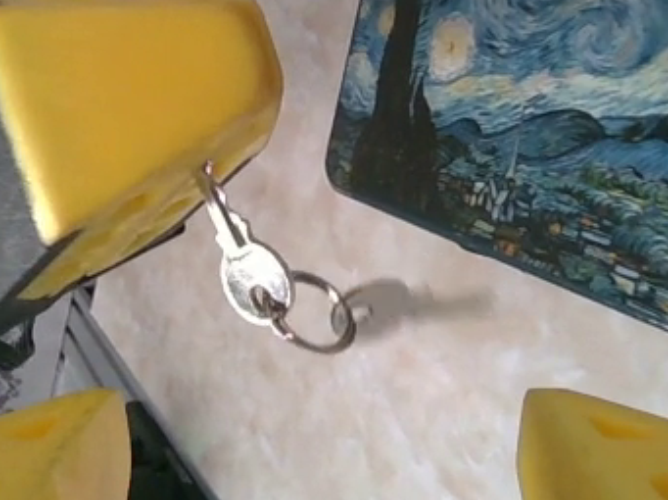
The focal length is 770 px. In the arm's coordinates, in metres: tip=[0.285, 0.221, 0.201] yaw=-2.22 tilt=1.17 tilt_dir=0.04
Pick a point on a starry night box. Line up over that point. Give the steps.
Starry night box: at (647, 40)
Spot straight below the gripper: right of the image
Error right in the image ≈ -0.018 m
Error up in the image ≈ 0.090 m
Image right, in the arm's axes = (cos(yaw), sin(yaw)) = (cos(-2.22), sin(-2.22)) = (-0.605, -0.797)
Image up, in the arm's axes = (-sin(yaw), cos(yaw)) = (0.797, -0.605)
Move = error right × image right + error up × image up = -0.018 × (-0.605, -0.797) + 0.090 × (0.797, -0.605) = (0.083, -0.040) m
Target = tip + move = (0.285, 0.221) + (0.083, -0.040) = (0.368, 0.181) m
Length of the move = √(0.083² + (-0.040)²) = 0.092 m
Lined up before moving (within 0.02 m)? 0.092 ≥ 0.02, so no
